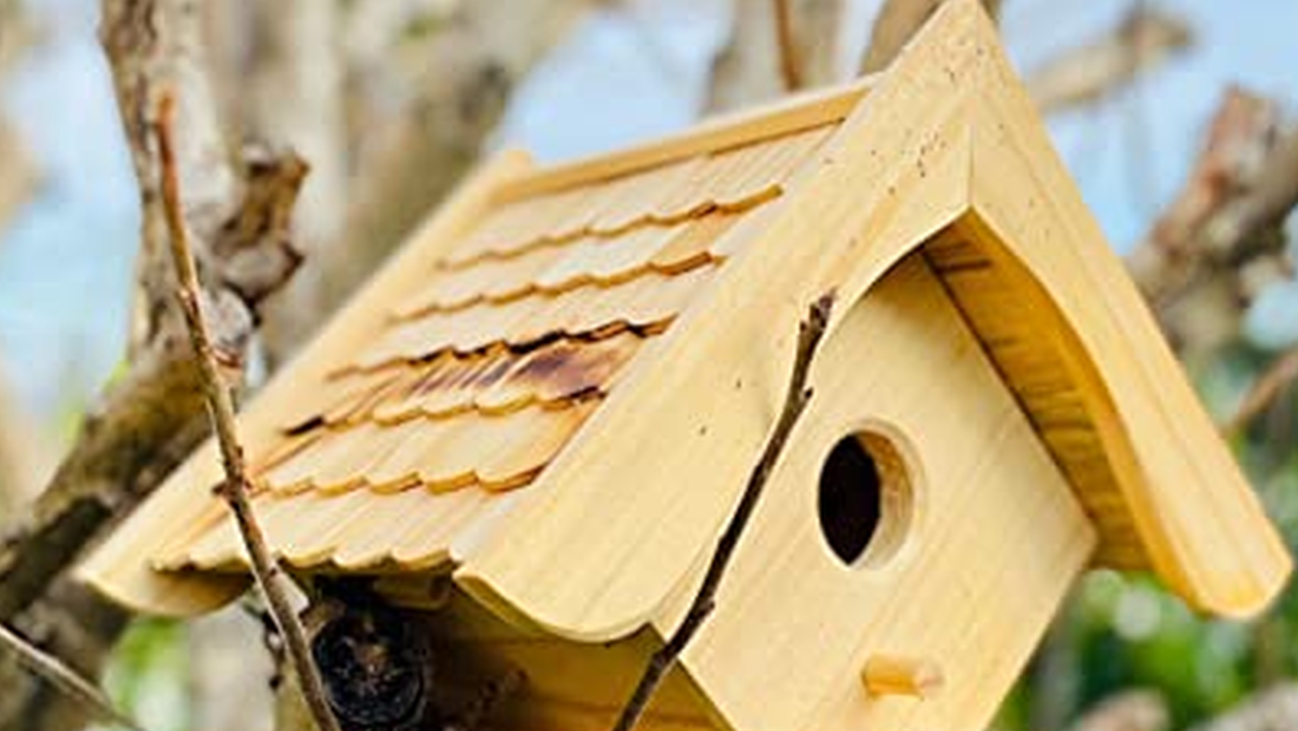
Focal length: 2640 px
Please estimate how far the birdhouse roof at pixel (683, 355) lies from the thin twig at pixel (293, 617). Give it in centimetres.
I get 10.2 centimetres.

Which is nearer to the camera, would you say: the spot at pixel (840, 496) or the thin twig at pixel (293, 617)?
The thin twig at pixel (293, 617) is in front.

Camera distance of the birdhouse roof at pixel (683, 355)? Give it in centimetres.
Maybe 54.0 centimetres.

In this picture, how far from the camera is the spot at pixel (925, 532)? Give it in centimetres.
I'd estimate 62.2 centimetres.

